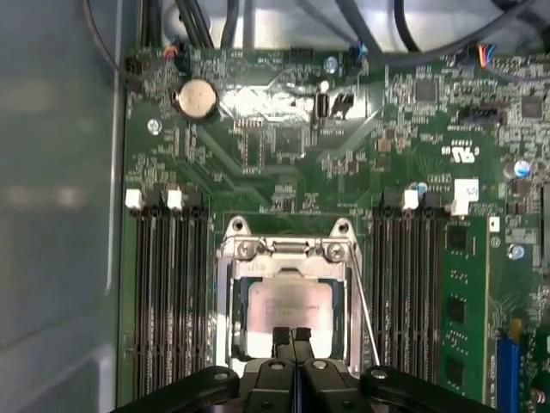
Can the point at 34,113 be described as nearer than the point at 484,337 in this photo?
Yes

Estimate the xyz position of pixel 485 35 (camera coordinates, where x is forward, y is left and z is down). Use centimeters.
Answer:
(17.3, -10.9, -9.0)

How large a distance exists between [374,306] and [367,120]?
99mm

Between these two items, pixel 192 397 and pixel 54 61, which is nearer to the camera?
pixel 192 397

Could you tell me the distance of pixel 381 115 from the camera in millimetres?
184

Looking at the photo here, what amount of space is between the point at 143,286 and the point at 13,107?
4.06 inches

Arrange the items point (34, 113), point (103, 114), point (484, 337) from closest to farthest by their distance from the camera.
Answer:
point (34, 113) → point (484, 337) → point (103, 114)

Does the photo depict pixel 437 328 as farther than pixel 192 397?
Yes

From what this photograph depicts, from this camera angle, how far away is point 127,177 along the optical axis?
0.599 feet

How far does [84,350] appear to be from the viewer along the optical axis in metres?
0.154

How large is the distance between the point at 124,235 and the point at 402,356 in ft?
0.525

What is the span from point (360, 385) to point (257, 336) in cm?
7.3

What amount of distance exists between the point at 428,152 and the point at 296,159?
71mm

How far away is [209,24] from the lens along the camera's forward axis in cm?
20.2

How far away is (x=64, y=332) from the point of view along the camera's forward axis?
0.138m

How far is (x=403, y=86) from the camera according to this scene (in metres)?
0.184

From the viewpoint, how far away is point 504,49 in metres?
0.195

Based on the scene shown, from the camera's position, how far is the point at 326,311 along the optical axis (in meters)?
0.173

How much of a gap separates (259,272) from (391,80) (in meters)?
0.125

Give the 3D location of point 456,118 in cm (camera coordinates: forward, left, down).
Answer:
(18.3, -10.0, -5.0)

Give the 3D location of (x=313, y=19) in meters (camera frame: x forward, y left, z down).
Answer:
(0.199, -0.024, -0.112)

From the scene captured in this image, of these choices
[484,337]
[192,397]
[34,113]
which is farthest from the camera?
[484,337]

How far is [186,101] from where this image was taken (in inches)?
7.02
